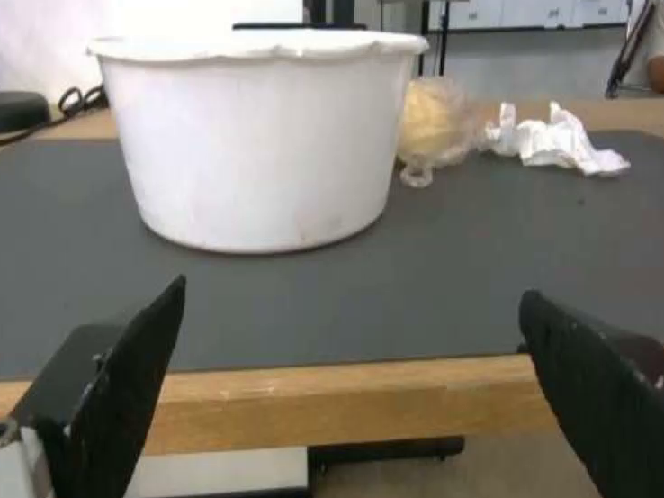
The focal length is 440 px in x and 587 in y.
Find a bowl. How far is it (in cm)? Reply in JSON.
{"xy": [264, 140], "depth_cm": 23.1}
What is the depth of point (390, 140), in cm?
28.1
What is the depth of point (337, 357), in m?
0.196
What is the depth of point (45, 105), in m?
0.597
